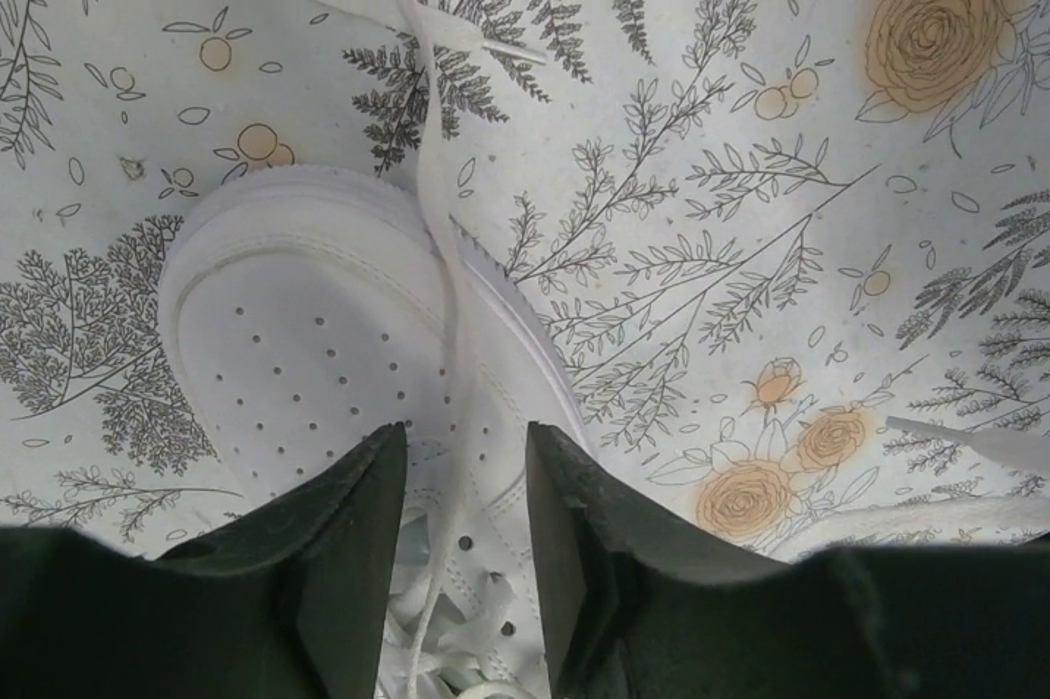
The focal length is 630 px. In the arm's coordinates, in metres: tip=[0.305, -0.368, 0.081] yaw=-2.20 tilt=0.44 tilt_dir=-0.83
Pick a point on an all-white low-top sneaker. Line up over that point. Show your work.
All-white low-top sneaker: pixel (308, 296)
Going straight down, the gripper lands at: (457, 418)
Error right in the picture ≈ -0.034 m
Error up in the picture ≈ 0.032 m
Picture right, in the arm's axes = (cos(yaw), sin(yaw)) = (cos(-2.20), sin(-2.20)) = (-0.589, -0.808)
Picture up, in the arm's axes = (-sin(yaw), cos(yaw)) = (0.808, -0.589)
Move = error right × picture right + error up × picture up = -0.034 × (-0.589, -0.808) + 0.032 × (0.808, -0.589) = (0.046, 0.009) m
Goal = tip + move = (0.305, -0.368) + (0.046, 0.009) = (0.351, -0.359) m
Length of the move = √(0.046² + 0.009²) = 0.047 m
Lined up before the move (within 0.02 m)? 0.047 ≥ 0.02, so no
